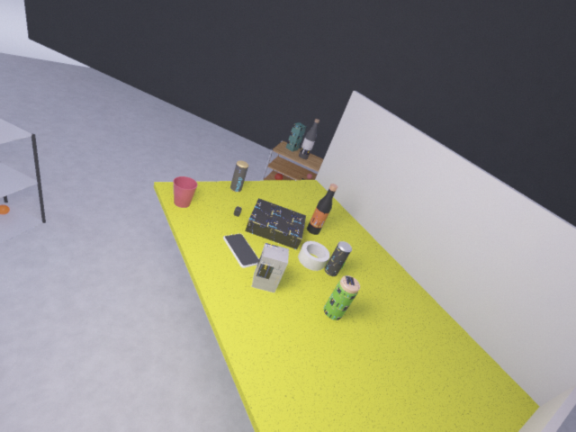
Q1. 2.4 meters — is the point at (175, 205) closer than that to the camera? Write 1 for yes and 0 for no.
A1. 1

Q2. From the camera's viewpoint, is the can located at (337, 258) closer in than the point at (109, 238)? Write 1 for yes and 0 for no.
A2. 1

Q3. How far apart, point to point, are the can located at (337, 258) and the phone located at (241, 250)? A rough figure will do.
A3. 0.3 meters.

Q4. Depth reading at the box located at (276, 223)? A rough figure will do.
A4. 1.2 meters.

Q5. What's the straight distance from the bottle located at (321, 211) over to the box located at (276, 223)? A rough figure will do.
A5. 0.2 meters.

